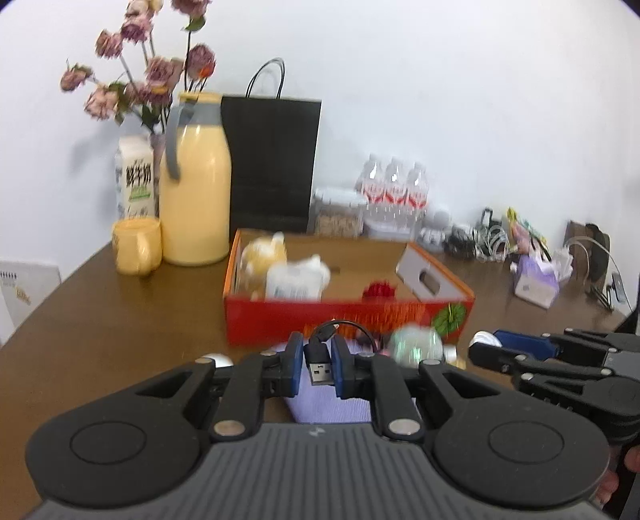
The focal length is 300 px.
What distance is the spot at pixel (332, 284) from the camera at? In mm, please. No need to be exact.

It's about 521 millimetres away.

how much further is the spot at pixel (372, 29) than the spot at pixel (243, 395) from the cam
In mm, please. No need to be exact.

That's about 516 millimetres.

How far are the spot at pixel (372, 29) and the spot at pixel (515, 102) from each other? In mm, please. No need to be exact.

Somewhere around 516 millimetres.

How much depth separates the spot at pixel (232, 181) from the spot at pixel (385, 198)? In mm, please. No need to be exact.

It's 116 millimetres farther away.

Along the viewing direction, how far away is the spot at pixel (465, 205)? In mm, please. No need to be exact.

828 millimetres.

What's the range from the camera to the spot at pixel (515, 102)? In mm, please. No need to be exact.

It's about 698 millimetres away.

